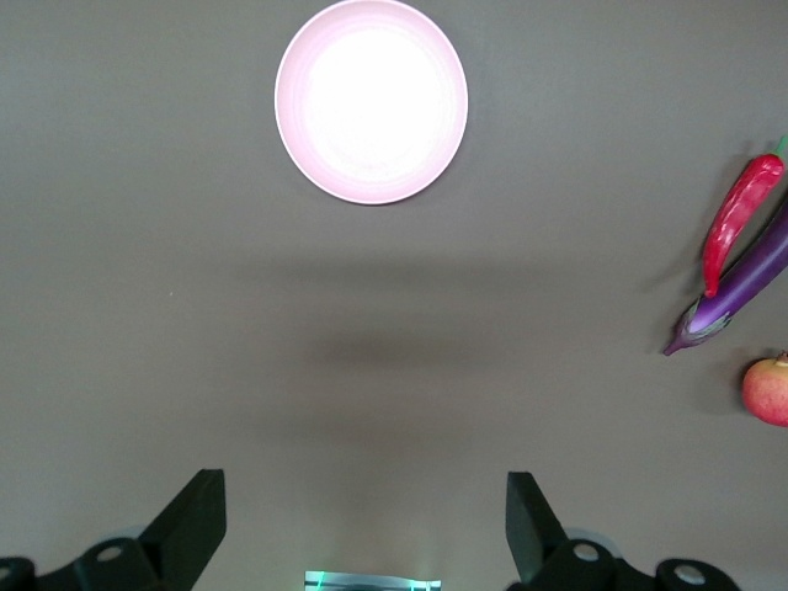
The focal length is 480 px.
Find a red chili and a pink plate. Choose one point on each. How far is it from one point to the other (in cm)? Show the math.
Red chili: pixel (761, 175), depth ≈ 49.6 cm
Pink plate: pixel (371, 79), depth ≈ 48.9 cm
Difference in the image plane ≈ 42.0 cm
Depth difference = 49.6 - 48.9 = 0.7 cm
Distance = √(difference in the image plane² + depth difference²) = √(42.0² + 0.7²) = 42.0 cm
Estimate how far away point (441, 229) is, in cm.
54.0
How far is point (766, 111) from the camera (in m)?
0.498
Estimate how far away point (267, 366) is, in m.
0.591
